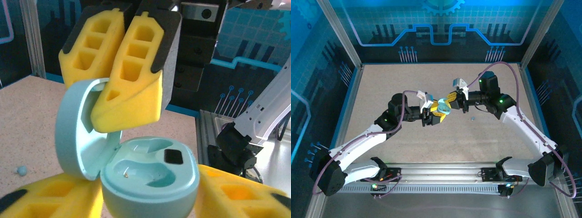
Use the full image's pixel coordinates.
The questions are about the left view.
Compared with the pale blue charging case at (150, 182), is the point at (56, 114) farther from the camera?
Answer: Yep
So how far away from us is the point at (239, 70) in this picture in millimeters? A rough figure will do. Digits only.
Answer: 629
What's the range from the camera to the lid at (75, 132) in millimeters? A rough figure will do. Digits only.
Answer: 52
Could you estimate how far the point at (36, 21) is from the camera in millimeters? A rough figure will do. Digits only.
Answer: 676
Quick one: depth of the point at (202, 65) in millimeters? A rough figure will do. Digits only.
Answer: 130
Give me the depth of the point at (224, 181). In millimeters, please. A rough figure will do. Digits only.
Answer: 67
